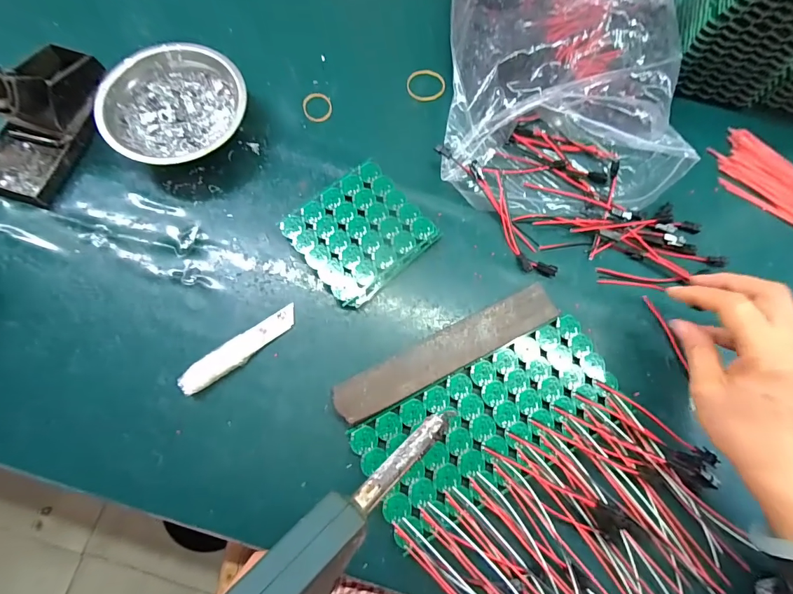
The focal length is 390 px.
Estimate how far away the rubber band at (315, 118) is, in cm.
39.9
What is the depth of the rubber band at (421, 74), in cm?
41.1
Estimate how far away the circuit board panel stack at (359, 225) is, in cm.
35.5
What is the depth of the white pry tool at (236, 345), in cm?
32.7
